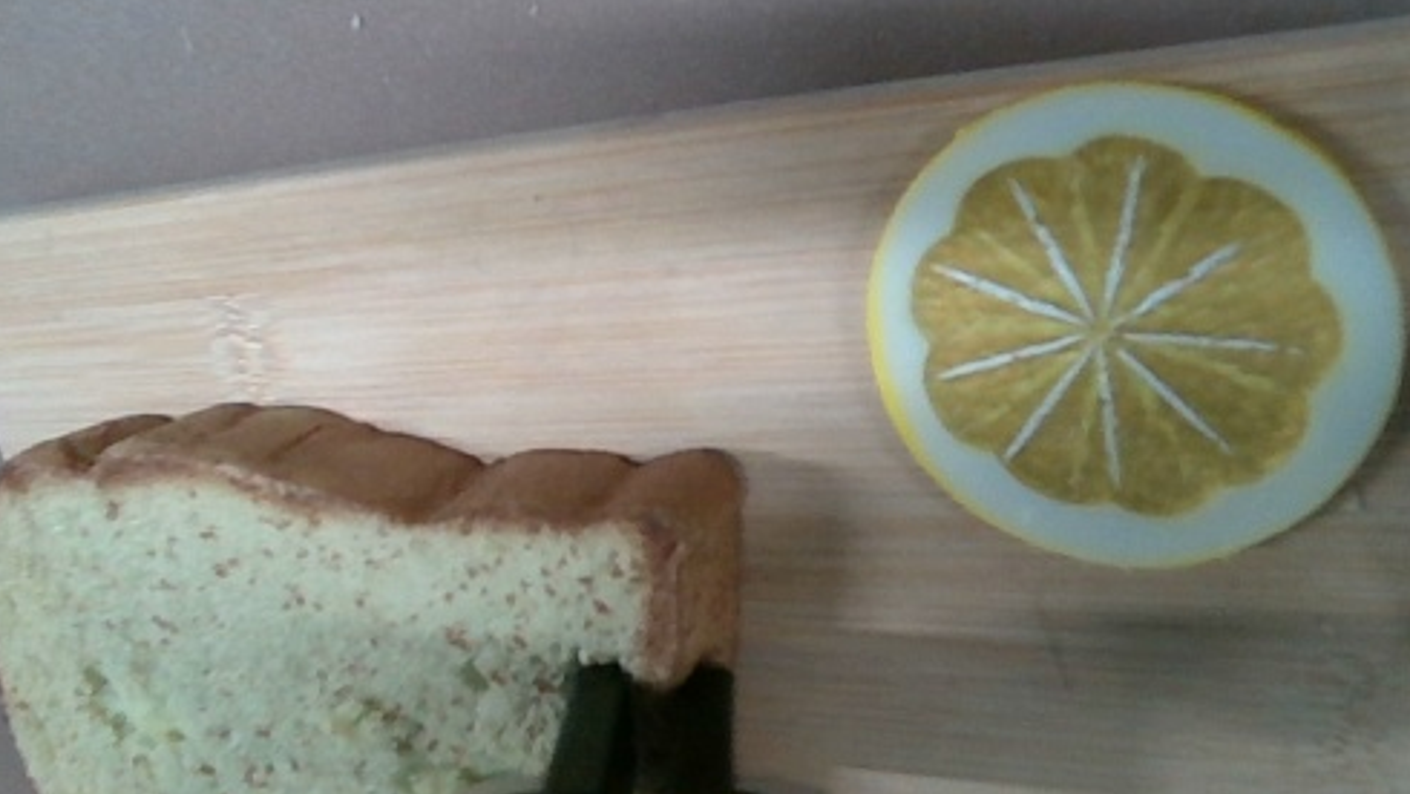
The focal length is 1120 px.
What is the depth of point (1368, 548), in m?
0.129
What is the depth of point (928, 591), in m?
0.151
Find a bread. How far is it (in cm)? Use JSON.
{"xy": [266, 619], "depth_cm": 16.6}
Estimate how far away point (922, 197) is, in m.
0.132
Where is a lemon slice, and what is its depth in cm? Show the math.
Position in the image: (1140, 329)
Endpoints: (870, 325), (1402, 325)
Apparent size = 1402 − 870 = 532 px
True size ≈ 5.8 cm
Distance = focal length × true size / apparent size = 1120 × 5.8 / 532 = 12.2 cm
